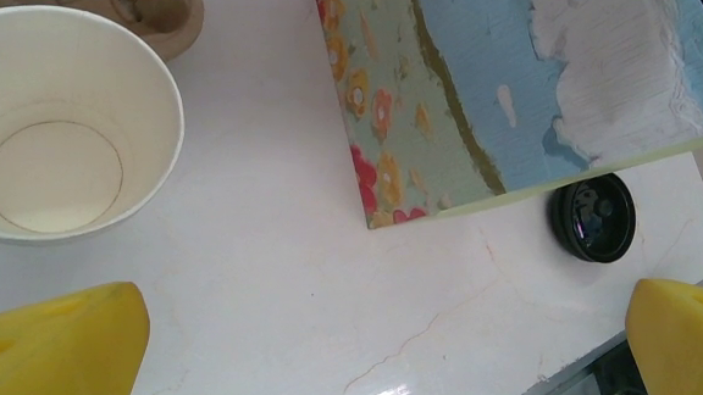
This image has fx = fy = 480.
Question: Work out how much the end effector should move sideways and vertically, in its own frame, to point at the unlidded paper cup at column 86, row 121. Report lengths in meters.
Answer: 0.162 metres to the left / 0.037 metres down

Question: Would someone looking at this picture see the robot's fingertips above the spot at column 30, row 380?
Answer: yes

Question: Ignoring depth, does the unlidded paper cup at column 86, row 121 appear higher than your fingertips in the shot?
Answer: yes

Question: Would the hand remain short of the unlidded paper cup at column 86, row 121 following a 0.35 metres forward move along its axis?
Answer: no

